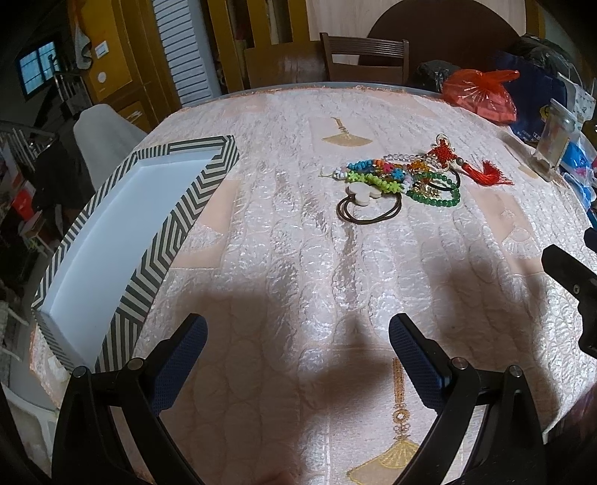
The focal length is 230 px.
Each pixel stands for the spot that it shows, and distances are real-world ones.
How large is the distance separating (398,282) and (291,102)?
1.460 ft

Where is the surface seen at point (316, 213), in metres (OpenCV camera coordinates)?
(0.017, -0.036, 0.222)

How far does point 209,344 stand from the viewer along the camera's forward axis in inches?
6.09

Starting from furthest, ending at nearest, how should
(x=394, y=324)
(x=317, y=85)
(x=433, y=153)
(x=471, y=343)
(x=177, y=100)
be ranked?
1. (x=177, y=100)
2. (x=317, y=85)
3. (x=433, y=153)
4. (x=471, y=343)
5. (x=394, y=324)

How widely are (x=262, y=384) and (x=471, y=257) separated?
21.1cm

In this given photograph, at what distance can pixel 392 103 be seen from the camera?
39.9cm

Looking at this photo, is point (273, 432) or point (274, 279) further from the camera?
point (274, 279)

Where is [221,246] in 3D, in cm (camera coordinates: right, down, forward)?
(-7.3, -0.4, 20.9)

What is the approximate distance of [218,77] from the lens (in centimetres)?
92.9

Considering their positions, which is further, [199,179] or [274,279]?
[199,179]

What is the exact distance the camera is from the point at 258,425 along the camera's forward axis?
11.8cm

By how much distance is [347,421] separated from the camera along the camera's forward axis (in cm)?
11.6

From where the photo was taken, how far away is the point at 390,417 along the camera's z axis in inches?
4.45

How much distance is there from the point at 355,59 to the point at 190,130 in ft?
3.12

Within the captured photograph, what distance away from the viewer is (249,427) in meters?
0.12

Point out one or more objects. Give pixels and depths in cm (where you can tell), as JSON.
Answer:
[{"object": "green bead bracelet", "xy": [436, 196]}, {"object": "pale charm", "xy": [359, 192], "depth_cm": 22.7}]

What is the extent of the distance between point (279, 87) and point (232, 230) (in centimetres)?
55.8

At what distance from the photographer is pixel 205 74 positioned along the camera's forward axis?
2.674 feet
